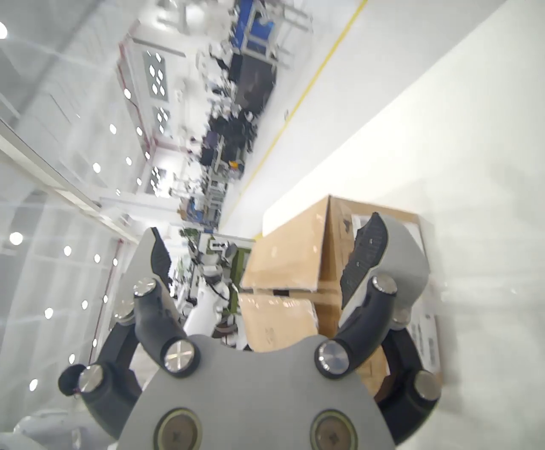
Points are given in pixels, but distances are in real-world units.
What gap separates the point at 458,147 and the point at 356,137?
0.762ft

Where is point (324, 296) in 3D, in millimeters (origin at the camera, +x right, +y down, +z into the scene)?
(70, 94, 235)

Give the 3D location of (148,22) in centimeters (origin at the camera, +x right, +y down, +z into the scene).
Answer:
(-254.1, -424.6, 414.0)

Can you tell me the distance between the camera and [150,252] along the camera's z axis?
0.10 metres

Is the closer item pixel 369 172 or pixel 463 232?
pixel 463 232

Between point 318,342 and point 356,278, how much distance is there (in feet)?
0.12

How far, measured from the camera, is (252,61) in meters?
3.29

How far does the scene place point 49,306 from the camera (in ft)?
13.83

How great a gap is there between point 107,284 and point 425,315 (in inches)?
318.68

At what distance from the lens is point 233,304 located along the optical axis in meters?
1.89

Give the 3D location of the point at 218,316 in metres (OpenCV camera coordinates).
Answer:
(-0.145, 0.314, 0.630)

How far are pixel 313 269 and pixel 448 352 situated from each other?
0.21m

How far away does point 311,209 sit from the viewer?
0.950 ft

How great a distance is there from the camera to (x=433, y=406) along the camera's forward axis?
0.168 ft

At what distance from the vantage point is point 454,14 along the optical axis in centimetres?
82.5

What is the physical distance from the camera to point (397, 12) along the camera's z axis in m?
1.19

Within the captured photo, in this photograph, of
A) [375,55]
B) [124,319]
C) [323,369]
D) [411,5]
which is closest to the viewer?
[323,369]

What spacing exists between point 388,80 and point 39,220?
6267 mm

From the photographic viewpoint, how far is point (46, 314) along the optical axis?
4.14 meters

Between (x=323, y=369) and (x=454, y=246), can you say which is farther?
(x=454, y=246)

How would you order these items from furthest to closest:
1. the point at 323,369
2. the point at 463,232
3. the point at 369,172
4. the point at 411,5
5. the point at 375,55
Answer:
the point at 375,55
the point at 411,5
the point at 369,172
the point at 463,232
the point at 323,369

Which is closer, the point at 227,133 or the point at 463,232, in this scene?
the point at 463,232

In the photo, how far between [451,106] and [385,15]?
1720 mm
